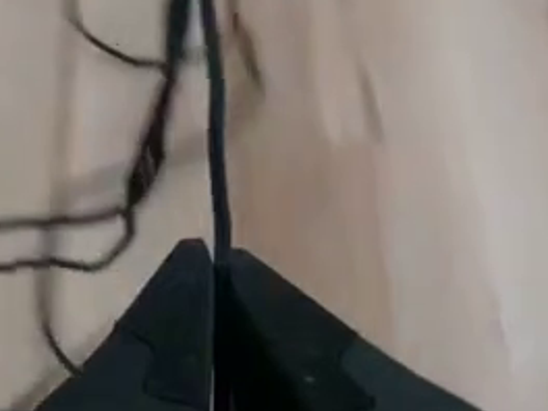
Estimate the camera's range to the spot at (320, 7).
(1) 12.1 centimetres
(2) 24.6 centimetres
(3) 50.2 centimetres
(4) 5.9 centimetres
2
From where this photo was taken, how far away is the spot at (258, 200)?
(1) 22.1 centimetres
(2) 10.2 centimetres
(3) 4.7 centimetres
1
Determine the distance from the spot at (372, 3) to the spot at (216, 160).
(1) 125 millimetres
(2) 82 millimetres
2
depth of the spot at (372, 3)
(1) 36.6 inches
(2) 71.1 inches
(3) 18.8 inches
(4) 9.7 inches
4
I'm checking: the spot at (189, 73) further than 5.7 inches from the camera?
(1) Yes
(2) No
1
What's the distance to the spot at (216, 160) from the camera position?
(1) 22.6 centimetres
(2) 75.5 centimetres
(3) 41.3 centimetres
1
